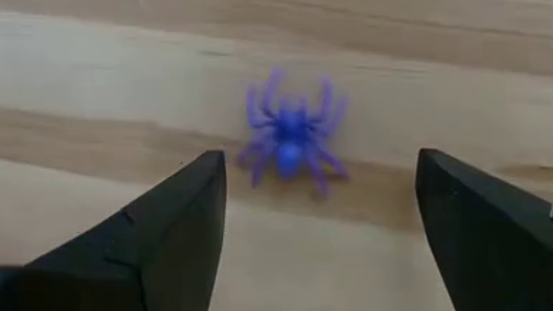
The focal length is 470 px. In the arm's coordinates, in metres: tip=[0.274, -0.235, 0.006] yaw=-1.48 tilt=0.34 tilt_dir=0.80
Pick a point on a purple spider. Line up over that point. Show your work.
Purple spider: pixel (295, 131)
Where the gripper would land: (336, 154)
Gap right in the picture ≈ -0.011 m
Gap up in the picture ≈ 0.006 m
Picture right, in the arm's axes = (cos(yaw), sin(yaw)) = (cos(-1.48), sin(-1.48)) = (0.091, -0.996)
Picture up, in the arm's axes = (-sin(yaw), cos(yaw)) = (0.996, 0.091)
Move = gap right * picture right + gap up * picture up = -0.011 * (0.091, -0.996) + 0.006 * (0.996, 0.091) = (0.005, 0.012) m
Goal = tip + move = (0.274, -0.235) + (0.005, 0.012) = (0.279, -0.223) m
Length of the move = sqrt(0.005^2 + 0.012^2) = 0.013 m
Already lined up (within 0.02 m)? 0.013 < 0.02, so yes
